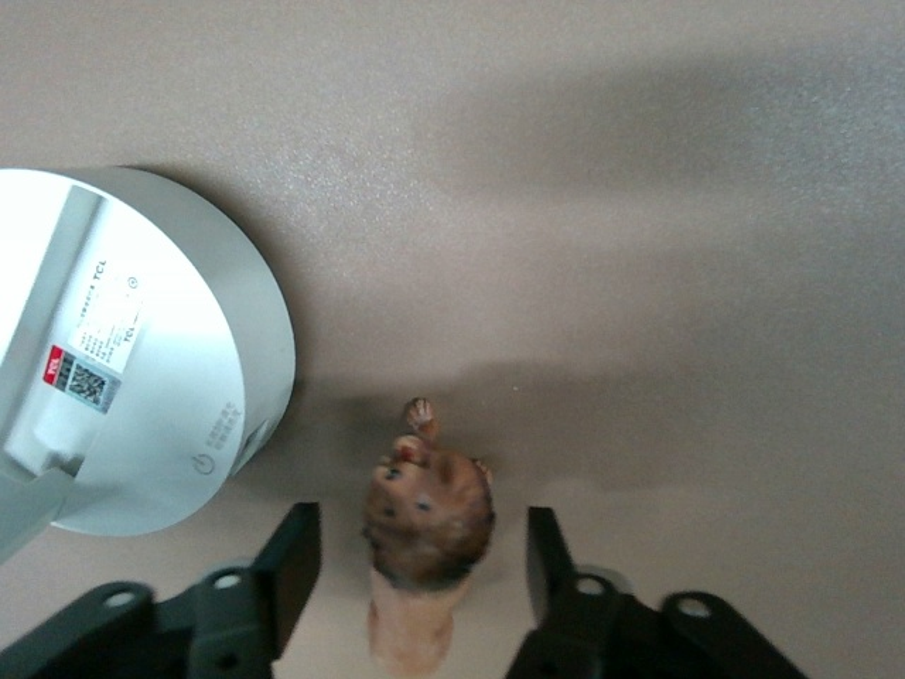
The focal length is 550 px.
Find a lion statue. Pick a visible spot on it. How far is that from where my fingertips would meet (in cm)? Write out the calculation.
Where the fingertips would meet: pixel (422, 552), depth ≈ 16.4 cm
Lion statue: pixel (427, 528), depth ≈ 12.7 cm
Ahead = object depth − fingertip depth = 12.7 − 16.4 = -3.7 cm
Right of the fingertips ≈ 0.4 cm
Down from the fingertips ≈ -2.0 cm
Distance = √(ahead² + right² + down²) = √((-3.7)² + 0.4² + (-2.0)²) = 4.2 cm
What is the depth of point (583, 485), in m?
0.190
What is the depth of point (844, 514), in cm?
18.2
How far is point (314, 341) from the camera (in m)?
0.186
